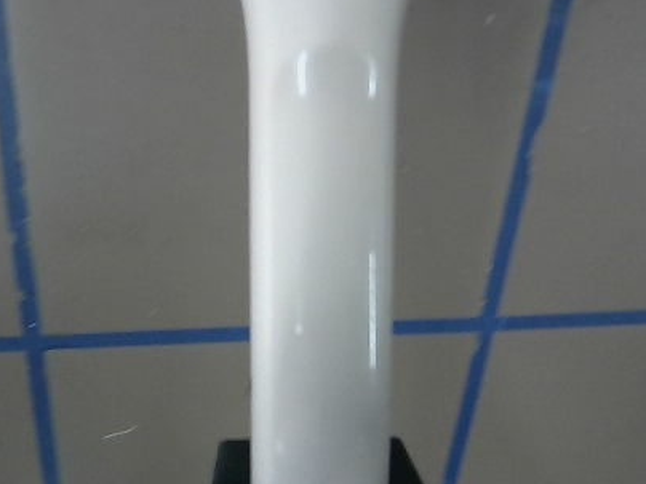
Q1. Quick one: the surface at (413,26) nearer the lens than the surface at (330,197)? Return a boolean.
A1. false

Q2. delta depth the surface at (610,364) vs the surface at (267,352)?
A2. 12.7 in

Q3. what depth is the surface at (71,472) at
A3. 16.7 in

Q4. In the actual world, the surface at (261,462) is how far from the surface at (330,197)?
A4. 1.9 in

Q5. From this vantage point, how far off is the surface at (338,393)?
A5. 5.1 in

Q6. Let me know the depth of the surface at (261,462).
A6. 5.2 in

